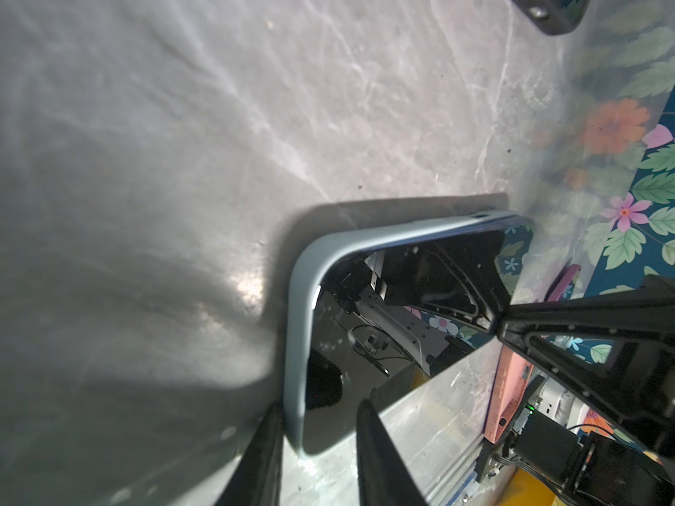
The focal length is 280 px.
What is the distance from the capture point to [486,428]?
32.1 cm

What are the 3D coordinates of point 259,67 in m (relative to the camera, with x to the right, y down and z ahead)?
(-0.016, -0.036, 0.058)

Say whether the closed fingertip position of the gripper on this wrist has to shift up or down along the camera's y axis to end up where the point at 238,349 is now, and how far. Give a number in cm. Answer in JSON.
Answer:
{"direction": "up", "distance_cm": 2.7}

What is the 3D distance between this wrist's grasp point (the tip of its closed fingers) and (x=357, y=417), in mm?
13

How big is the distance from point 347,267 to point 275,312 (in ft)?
0.079

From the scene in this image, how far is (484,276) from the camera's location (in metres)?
0.136

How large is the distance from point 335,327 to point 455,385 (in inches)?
6.77

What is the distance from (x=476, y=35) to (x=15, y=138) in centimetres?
12.9

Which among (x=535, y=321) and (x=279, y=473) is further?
(x=535, y=321)

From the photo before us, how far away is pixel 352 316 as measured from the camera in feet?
0.295

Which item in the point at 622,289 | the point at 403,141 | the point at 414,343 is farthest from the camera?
the point at 622,289

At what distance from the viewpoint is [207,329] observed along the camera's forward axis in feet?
0.223

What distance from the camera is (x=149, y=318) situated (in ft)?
0.192

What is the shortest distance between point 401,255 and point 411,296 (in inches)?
0.78

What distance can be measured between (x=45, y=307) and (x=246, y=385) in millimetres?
51

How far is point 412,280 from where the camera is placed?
105 millimetres

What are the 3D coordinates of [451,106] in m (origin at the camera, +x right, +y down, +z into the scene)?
(0.041, -0.050, 0.106)

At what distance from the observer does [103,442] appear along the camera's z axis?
0.059m

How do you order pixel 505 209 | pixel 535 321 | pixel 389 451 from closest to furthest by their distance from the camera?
1. pixel 389 451
2. pixel 535 321
3. pixel 505 209

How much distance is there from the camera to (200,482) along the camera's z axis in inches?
3.20

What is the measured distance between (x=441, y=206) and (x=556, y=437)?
1.365 feet

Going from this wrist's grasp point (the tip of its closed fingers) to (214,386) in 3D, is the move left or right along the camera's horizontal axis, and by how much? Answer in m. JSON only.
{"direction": "left", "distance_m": 0.027}

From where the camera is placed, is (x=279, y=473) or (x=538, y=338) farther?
(x=538, y=338)

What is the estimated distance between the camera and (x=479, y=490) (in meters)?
0.368

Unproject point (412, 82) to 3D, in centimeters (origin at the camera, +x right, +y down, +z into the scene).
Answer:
(2.3, -4.9, 8.9)

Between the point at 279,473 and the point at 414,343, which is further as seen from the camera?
the point at 414,343

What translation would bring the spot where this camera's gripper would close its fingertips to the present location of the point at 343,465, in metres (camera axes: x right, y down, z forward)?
(0.009, 0.045, 0.043)
